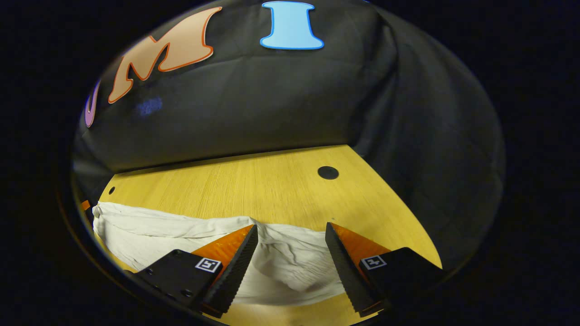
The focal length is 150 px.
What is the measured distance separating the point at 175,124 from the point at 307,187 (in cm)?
37.2

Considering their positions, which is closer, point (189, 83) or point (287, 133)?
point (189, 83)

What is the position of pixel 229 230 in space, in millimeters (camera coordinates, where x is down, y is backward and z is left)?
(122, -210, 103)

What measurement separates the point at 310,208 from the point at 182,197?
0.288 metres

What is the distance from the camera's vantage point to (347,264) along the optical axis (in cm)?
7.0

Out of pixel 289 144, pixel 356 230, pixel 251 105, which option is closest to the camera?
pixel 356 230

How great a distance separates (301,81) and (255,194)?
32.1 centimetres

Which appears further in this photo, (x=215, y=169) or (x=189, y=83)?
(x=215, y=169)

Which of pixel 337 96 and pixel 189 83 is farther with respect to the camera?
pixel 337 96

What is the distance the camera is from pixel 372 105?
0.414 meters

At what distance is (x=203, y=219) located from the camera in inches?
8.72

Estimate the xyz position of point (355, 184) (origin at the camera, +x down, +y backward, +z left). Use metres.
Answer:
(0.047, -0.314, -0.151)

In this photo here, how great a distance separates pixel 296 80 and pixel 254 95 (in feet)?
0.360

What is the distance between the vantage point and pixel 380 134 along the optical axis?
486mm

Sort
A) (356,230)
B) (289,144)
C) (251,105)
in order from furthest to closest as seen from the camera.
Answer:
1. (289,144)
2. (251,105)
3. (356,230)

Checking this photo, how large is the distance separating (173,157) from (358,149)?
632 millimetres

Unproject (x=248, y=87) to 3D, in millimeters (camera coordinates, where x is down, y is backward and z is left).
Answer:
(-208, -277, 96)

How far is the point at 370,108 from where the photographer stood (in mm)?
420

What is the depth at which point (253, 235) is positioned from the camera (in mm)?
125

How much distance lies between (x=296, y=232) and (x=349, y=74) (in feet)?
1.547

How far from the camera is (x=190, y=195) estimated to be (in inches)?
10.60

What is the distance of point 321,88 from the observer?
1.082ft

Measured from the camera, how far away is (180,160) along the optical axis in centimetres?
34.7
